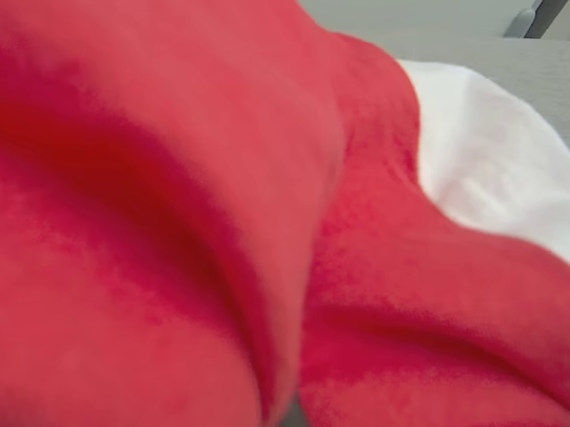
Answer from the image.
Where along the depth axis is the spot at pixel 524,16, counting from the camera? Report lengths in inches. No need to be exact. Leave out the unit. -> 39
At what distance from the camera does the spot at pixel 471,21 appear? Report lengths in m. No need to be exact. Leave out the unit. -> 0.94
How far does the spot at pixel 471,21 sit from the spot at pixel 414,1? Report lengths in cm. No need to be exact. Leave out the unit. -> 15
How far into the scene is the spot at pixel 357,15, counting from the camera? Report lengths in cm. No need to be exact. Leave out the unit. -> 80
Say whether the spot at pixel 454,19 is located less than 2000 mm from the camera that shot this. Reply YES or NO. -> YES
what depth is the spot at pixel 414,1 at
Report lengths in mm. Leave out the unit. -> 844
